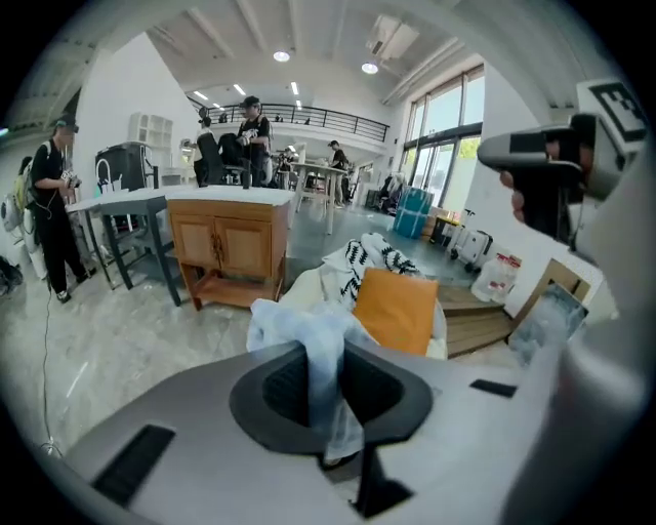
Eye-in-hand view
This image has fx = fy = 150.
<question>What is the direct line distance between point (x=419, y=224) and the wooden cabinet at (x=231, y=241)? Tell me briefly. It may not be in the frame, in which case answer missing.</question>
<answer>297 cm</answer>
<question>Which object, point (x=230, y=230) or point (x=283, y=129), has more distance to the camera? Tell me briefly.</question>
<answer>Point (x=283, y=129), by depth.</answer>
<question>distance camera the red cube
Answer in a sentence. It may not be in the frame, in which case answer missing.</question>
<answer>missing</answer>
